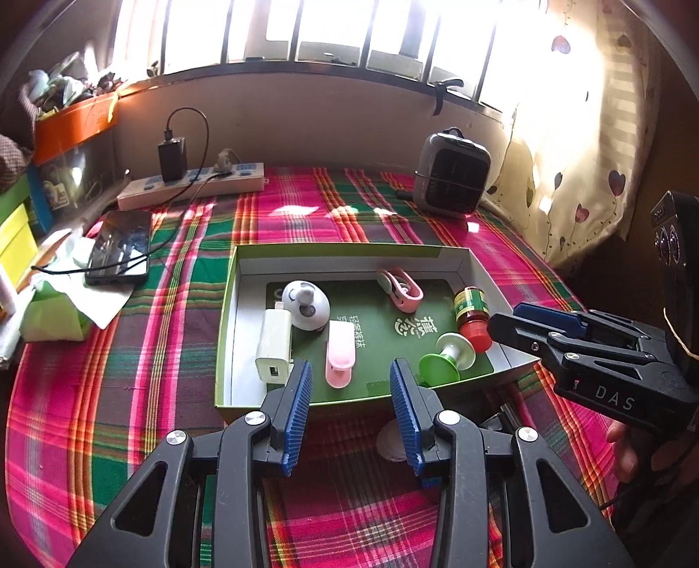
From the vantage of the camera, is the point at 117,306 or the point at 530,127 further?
the point at 530,127

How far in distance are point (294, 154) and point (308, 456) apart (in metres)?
0.52

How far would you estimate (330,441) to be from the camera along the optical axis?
153mm

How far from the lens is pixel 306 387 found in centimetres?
10.6

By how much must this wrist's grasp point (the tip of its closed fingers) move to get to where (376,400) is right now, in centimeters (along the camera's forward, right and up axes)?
(1.4, 1.6, -2.4)

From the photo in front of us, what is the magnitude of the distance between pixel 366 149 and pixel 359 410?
515 mm

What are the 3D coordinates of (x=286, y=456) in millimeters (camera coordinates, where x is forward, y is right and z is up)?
(68, -18, -47)

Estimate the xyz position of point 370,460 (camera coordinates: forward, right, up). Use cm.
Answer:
(14.7, 1.3, -10.3)

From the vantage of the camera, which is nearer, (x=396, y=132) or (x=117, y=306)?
(x=117, y=306)

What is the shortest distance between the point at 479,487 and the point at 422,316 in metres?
0.20

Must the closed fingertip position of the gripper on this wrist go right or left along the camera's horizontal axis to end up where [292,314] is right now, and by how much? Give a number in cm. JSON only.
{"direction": "left", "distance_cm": 4.2}

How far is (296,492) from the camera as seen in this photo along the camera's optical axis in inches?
4.95

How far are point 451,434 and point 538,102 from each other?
2.369ft

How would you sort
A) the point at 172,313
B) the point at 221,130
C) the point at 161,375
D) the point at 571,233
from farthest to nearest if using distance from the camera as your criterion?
the point at 571,233
the point at 221,130
the point at 172,313
the point at 161,375

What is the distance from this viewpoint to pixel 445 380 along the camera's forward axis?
17.2 centimetres

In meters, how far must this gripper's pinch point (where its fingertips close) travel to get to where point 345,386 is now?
0.06

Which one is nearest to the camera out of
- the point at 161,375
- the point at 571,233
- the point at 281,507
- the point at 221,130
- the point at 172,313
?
the point at 281,507

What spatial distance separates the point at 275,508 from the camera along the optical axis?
0.12 metres

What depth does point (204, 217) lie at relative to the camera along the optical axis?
0.31 meters

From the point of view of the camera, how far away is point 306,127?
0.45 metres

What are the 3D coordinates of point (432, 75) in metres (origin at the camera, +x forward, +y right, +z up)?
(0.418, 0.182, 0.482)

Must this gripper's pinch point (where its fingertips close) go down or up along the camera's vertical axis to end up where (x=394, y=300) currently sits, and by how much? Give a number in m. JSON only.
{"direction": "up", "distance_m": 0.032}

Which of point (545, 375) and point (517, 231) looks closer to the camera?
point (545, 375)

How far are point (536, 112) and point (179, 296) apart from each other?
2.493 ft

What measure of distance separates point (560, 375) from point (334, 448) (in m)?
0.13

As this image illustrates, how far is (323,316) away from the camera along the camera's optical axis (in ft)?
0.68

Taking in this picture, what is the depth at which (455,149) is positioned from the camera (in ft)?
1.09
